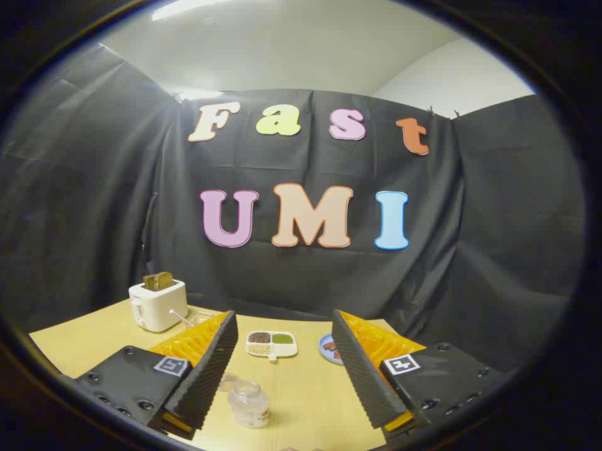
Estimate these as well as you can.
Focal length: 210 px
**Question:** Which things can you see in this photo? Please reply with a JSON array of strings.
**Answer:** ["toaster", "bread slices", "divided dish", "clear jar", "blue plate", "table", "curtain", "decorative letters", "gripper jaws"]

**Question:** At what distance from the camera does the white divided dish at (271,344) appear? Reply in plain English.
**Answer:** The white divided dish at (271,344) sits about 49.9 centimetres away.

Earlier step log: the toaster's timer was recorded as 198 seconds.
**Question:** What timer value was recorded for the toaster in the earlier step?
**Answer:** The toaster's timer was recorded as 198 seconds.

**Question:** What is the distance between the camera and the small blue plate at (327,348)? Reply in plain English.
**Answer:** The depth is 50.5 centimetres.

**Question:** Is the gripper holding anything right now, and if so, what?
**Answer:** Nothing, its jaws are open

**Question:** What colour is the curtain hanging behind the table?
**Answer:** Black

**Question:** Checking: how far is the white boxy toaster at (157,305) from my camera right now? Reply in plain English.
**Answer:** It's 46.3 centimetres away.

**Question:** how far is it the small blue plate at (327,348) to the white divided dish at (271,344)
Reply in plain English.
**Answer:** Approximately 16.5 centimetres.

